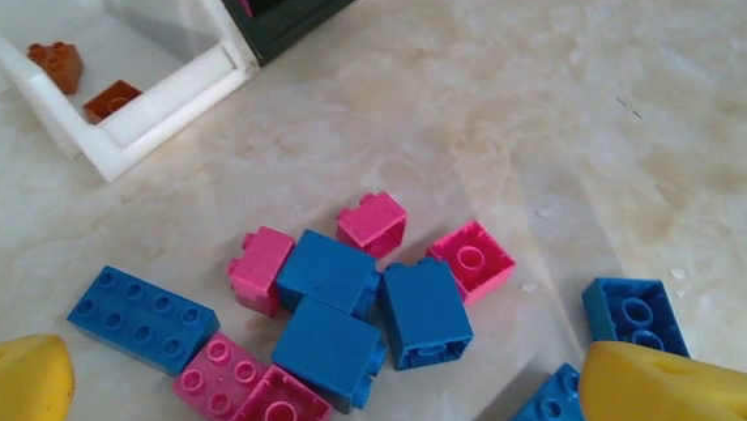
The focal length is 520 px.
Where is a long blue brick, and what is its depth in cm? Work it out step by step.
Pixel: (150, 323)
Edges: (128, 354), (159, 288)
Span in pixels = sqrt((159 - 128)^2 + (354 - 288)^2) = 73 px
Physical span ≈ 3.3 cm
Depth = focal length * physical span / span in pixels = 520 * 3.3 / 73 = 23.5 cm
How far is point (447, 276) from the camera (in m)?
0.240
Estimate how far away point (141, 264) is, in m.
0.280
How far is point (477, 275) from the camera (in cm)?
25.6
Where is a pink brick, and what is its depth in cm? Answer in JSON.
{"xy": [371, 226], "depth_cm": 25.7}
